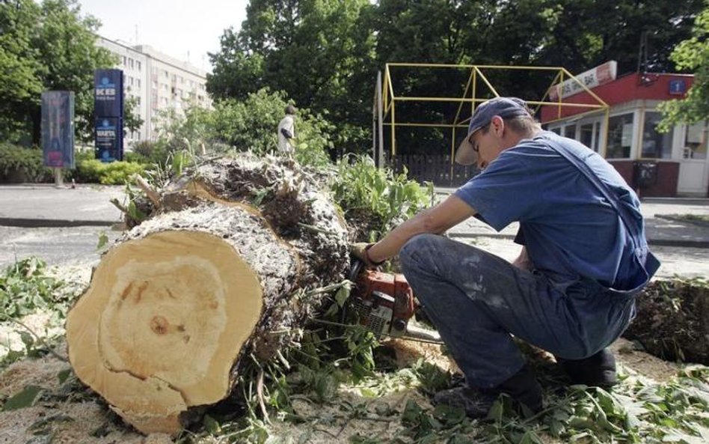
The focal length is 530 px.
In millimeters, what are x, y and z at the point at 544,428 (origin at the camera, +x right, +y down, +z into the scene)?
(720, 781, 2004)

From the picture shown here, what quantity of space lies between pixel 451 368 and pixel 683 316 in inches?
54.6

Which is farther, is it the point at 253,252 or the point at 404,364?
the point at 404,364

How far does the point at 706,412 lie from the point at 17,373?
3012 millimetres

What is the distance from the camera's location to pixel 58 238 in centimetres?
673

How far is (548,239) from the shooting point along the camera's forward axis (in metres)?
2.02

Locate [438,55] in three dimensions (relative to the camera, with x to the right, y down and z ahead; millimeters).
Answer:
(4196, -8318, 26422)

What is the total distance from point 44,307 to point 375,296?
229 centimetres

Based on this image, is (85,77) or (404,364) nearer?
(404,364)

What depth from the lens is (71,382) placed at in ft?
7.59

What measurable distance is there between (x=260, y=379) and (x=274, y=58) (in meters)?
31.0

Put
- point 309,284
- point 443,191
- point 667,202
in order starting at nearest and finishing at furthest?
1. point 309,284
2. point 443,191
3. point 667,202

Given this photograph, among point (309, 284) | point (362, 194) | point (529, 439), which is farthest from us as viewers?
point (362, 194)

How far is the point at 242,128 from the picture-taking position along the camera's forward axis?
12.2 metres

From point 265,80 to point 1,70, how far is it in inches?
501

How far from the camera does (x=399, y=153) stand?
94.3 feet

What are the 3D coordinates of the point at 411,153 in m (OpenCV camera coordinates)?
(3.07, -3.69, 28.44)

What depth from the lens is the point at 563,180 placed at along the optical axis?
193 cm

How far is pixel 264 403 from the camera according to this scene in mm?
2107

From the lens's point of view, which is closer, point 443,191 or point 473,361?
point 473,361

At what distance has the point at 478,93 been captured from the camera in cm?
2753

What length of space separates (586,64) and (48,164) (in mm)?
23873

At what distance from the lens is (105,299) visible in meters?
1.86
